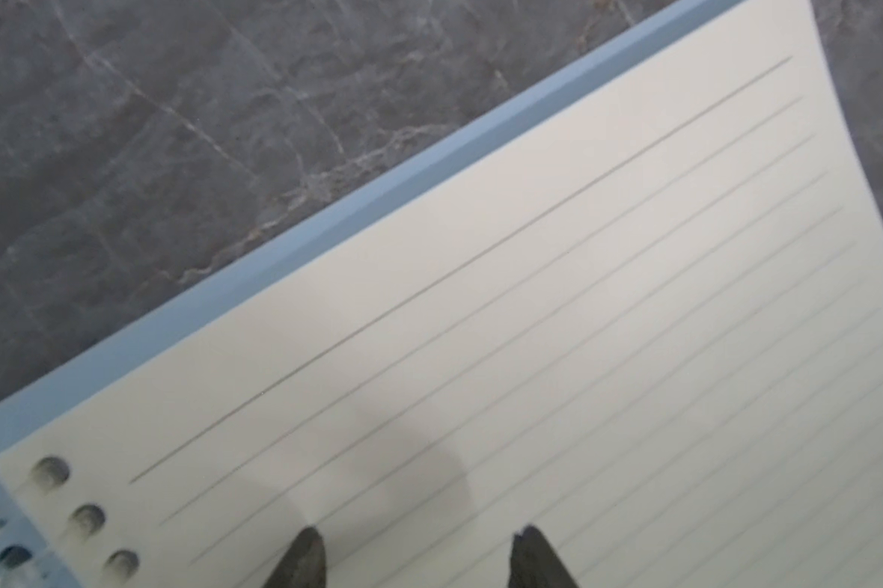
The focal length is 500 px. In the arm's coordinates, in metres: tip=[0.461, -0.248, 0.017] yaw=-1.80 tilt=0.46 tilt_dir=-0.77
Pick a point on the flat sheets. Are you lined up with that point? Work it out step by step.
Flat sheets: pixel (642, 349)
Spot straight below the gripper: (411, 516)
Gap right in the image ~ 0.053 m
Gap up in the image ~ 0.030 m
Image right, in the arm's axes = (cos(yaw), sin(yaw)) = (cos(-1.80), sin(-1.80)) = (-0.227, -0.974)
Image up, in the arm's axes = (-sin(yaw), cos(yaw)) = (0.974, -0.227)
Move = gap right * image right + gap up * image up = 0.053 * (-0.227, -0.974) + 0.030 * (0.974, -0.227) = (0.017, -0.058) m
Target = tip + move = (0.461, -0.248) + (0.017, -0.058) = (0.478, -0.306) m
Distance to move = sqrt(0.017**2 + (-0.058)**2) = 0.060 m
Lined up (within 0.02 m)? 0.060 >= 0.02, so no
